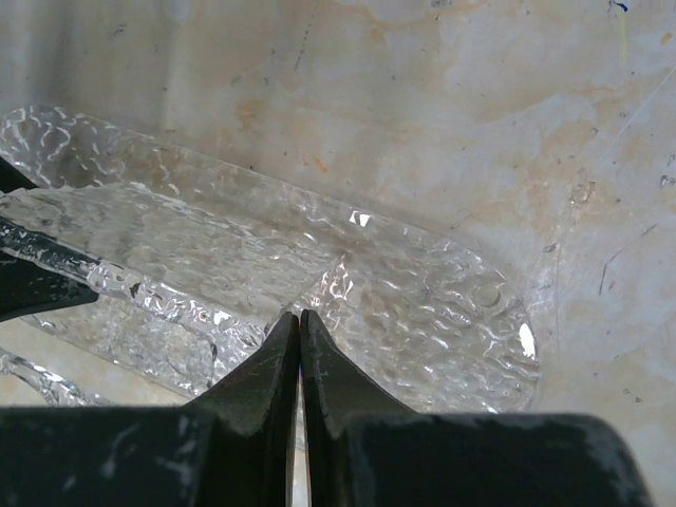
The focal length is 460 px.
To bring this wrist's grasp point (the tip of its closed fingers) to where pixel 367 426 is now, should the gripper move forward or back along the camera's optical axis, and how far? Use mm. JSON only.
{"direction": "back", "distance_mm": 115}

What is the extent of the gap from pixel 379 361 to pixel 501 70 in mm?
125

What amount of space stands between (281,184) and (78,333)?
0.140 m

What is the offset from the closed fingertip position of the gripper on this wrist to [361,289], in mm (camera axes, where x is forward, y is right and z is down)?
(48, 22, -6)

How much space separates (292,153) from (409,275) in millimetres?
71

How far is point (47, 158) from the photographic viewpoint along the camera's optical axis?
8.56 inches

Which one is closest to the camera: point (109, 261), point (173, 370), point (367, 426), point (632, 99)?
point (367, 426)

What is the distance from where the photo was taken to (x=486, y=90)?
0.565ft

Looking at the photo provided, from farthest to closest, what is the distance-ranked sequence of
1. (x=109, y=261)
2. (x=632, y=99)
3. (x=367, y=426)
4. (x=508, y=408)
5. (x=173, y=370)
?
(x=173, y=370) → (x=508, y=408) → (x=632, y=99) → (x=109, y=261) → (x=367, y=426)

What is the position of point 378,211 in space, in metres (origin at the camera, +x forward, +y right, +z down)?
(0.190, 0.016, -0.017)

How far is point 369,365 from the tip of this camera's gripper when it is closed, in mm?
66

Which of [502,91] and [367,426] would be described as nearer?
[367,426]

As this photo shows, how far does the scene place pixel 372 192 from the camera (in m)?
0.188

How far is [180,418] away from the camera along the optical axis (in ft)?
0.106

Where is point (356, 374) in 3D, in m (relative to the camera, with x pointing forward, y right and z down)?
(0.094, 0.004, 0.025)

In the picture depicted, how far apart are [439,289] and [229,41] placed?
0.135 metres

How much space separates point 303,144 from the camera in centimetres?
19.1

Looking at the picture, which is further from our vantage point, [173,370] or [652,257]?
[173,370]

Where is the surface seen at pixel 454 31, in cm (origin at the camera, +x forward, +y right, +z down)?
(17.1, 4.3, -8.2)

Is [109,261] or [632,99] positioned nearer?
[109,261]

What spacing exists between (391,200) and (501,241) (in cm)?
4.6

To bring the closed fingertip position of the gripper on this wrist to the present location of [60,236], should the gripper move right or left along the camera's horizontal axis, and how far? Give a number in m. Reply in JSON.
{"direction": "left", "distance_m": 0.068}

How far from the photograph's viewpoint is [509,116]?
0.566 feet

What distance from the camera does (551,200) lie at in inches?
6.89

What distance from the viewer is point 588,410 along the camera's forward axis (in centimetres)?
18.7

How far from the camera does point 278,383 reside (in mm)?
87

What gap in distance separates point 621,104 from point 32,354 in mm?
304
